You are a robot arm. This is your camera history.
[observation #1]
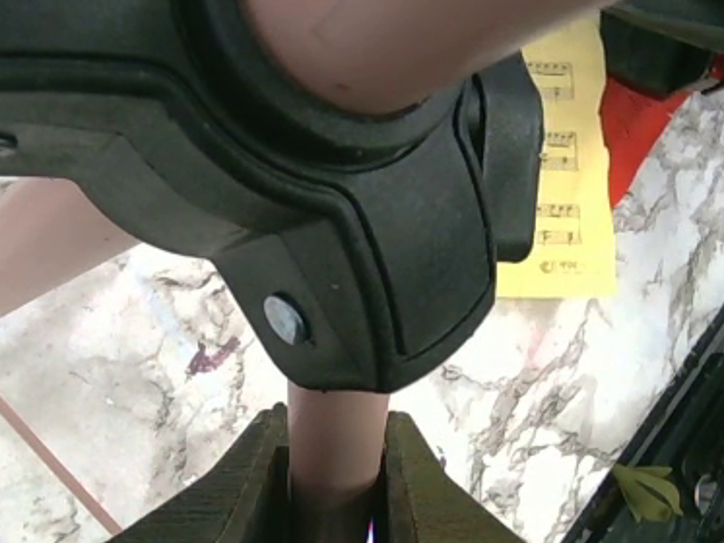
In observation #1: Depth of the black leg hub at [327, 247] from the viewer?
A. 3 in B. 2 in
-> A.
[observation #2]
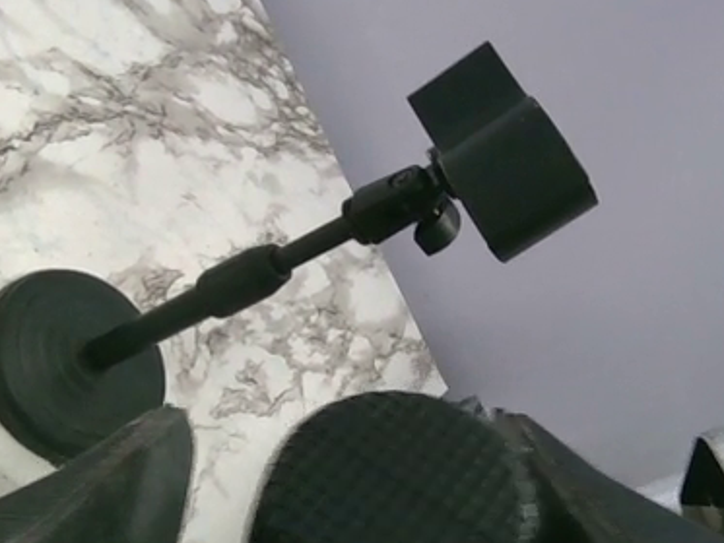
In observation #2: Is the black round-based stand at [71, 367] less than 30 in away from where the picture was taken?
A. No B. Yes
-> B.
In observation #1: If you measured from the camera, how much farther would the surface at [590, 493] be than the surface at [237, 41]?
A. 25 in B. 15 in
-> B.
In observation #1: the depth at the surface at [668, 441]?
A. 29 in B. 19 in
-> B.
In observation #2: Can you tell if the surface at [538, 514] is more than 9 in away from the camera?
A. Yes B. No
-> B.
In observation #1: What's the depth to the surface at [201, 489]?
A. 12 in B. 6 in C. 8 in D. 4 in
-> D.
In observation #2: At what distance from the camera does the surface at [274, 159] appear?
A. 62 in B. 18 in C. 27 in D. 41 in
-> C.
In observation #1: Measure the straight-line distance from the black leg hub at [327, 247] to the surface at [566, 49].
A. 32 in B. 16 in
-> B.
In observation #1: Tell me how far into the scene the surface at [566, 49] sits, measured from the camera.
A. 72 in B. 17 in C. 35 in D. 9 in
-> B.
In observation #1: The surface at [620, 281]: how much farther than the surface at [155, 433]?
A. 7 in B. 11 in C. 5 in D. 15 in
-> A.
